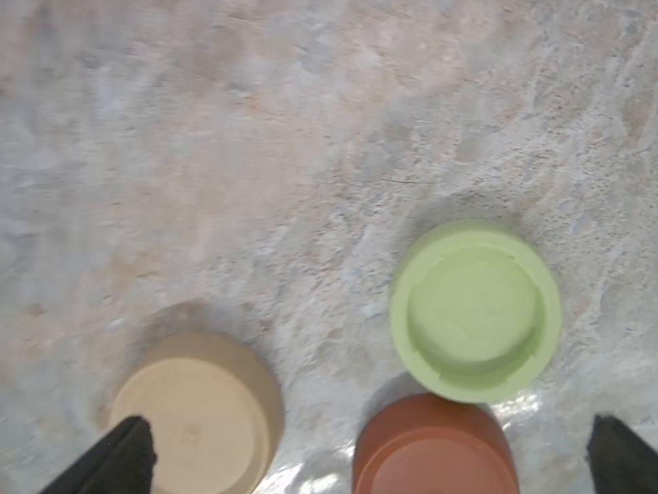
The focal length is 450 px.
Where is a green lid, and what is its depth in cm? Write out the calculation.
Location: (476, 321)
Endpoints: (475, 220), (475, 401)
Size in pixels = 401 - 220 = 181 px
Actual size ≈ 8.2 cm
Distance from the camera = focal length · actual size / size in pixels = 450 · 8.2 / 181 = 20.4 cm
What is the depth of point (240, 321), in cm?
23.4
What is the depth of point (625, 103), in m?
0.21
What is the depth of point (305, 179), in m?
0.22
